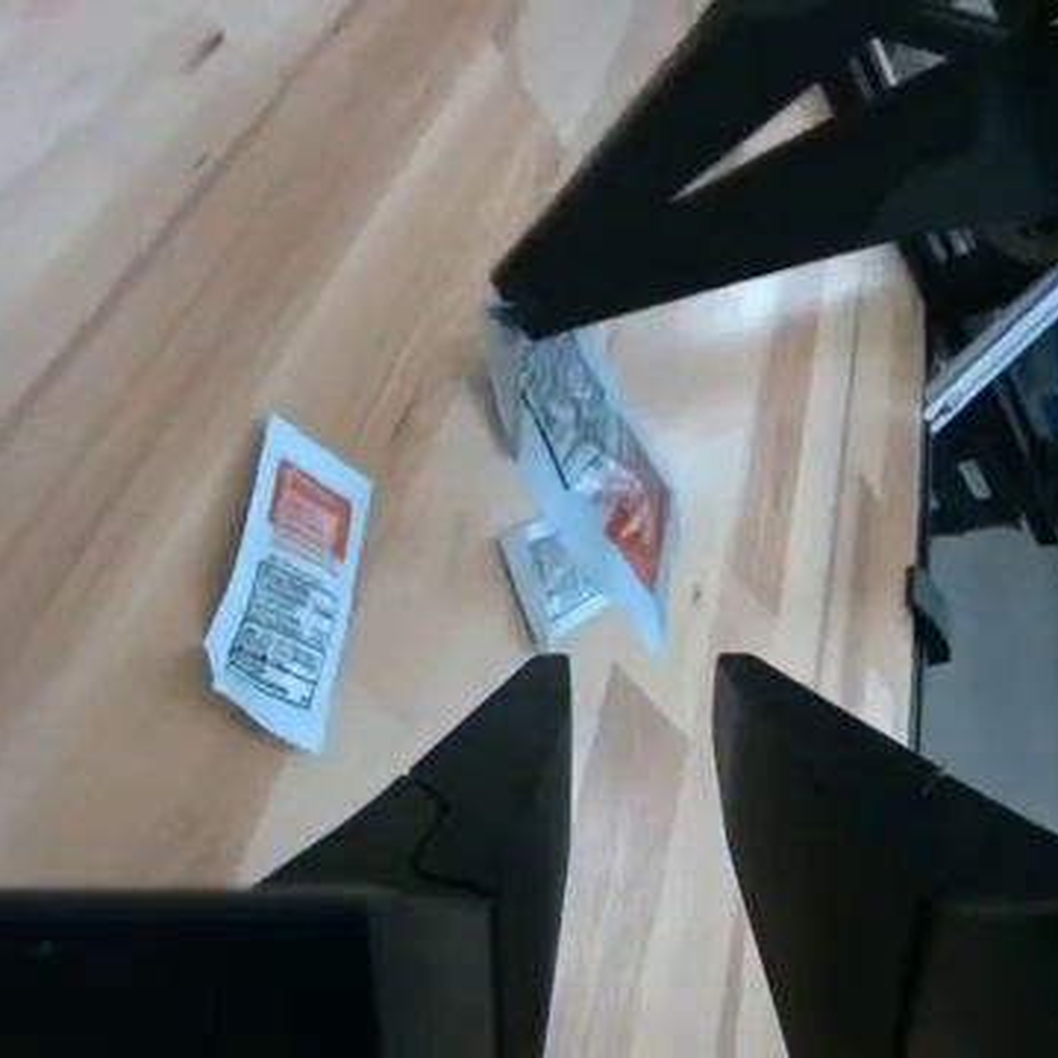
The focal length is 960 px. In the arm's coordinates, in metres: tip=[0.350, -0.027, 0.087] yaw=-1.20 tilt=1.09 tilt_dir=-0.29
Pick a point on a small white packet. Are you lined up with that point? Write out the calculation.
Small white packet: pixel (277, 630)
Where the gripper would land, going straight down: (187, 796)
Offset right in the image ~ 0.012 m
Offset up in the image ~ 0.034 m
Image right, in the arm's axes = (cos(yaw), sin(yaw)) = (cos(-1.20), sin(-1.20)) = (0.362, -0.932)
Image up, in the arm's axes = (-sin(yaw), cos(yaw)) = (0.932, 0.362)
Move = offset right * image right + offset up * image up = 0.012 * (0.362, -0.932) + 0.034 * (0.932, 0.362) = (0.036, 0.001) m
New position = tip + move = (0.350, -0.027) + (0.036, 0.001) = (0.386, -0.026) m
Length of the move = sqrt(0.036**2 + 0.001**2) = 0.036 m
Lined up (within 0.02 m)? 0.036 >= 0.02, so no
